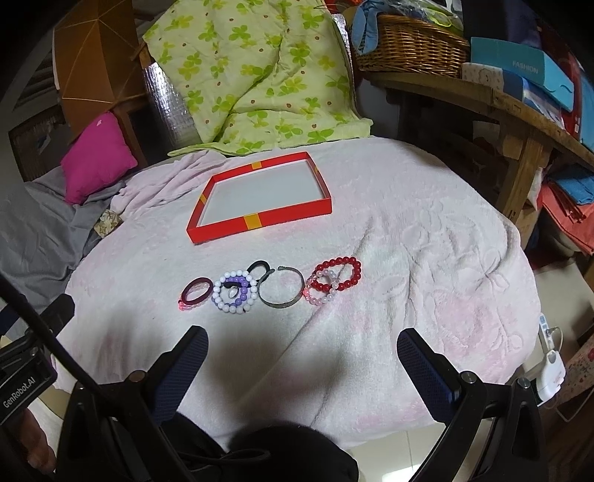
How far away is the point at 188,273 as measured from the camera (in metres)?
0.352

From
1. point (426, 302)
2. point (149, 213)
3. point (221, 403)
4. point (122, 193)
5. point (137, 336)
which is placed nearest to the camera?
point (221, 403)

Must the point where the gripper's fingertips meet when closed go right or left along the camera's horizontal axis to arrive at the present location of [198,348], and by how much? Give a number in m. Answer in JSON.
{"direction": "left", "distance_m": 0.049}

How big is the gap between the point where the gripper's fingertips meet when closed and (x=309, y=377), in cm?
12.7

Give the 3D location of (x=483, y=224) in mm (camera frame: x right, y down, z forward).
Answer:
(347, -70, 326)

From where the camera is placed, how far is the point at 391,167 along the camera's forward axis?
1.659ft

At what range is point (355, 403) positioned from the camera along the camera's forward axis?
20.2cm

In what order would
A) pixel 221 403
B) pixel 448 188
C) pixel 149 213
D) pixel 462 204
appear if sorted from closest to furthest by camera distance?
1. pixel 221 403
2. pixel 462 204
3. pixel 448 188
4. pixel 149 213

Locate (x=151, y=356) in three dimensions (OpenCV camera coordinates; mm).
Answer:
(-217, 138, 258)

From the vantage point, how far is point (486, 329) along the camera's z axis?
215mm

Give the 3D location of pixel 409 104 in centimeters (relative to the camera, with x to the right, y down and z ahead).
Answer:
(54.5, -78.7, 84.8)

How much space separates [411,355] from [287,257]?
0.261 m

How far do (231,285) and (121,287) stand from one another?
0.281 metres

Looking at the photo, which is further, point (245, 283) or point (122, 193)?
point (122, 193)

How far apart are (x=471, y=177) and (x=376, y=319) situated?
0.758 metres

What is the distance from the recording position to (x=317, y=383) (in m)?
0.217

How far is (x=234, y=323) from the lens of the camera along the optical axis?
0.275 m

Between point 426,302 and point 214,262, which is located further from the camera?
point 214,262

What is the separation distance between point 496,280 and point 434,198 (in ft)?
0.708

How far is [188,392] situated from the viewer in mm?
224

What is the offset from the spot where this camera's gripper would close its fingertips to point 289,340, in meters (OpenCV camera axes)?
(-0.015, 0.055, 0.122)

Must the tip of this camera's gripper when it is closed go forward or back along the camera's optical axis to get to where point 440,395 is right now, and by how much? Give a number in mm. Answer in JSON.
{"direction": "back", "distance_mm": 68}

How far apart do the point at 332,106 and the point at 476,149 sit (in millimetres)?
601

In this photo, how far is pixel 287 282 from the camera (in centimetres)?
30.5

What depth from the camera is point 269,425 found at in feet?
0.657

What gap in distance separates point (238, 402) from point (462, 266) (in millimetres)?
346

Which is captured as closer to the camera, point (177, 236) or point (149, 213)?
point (177, 236)
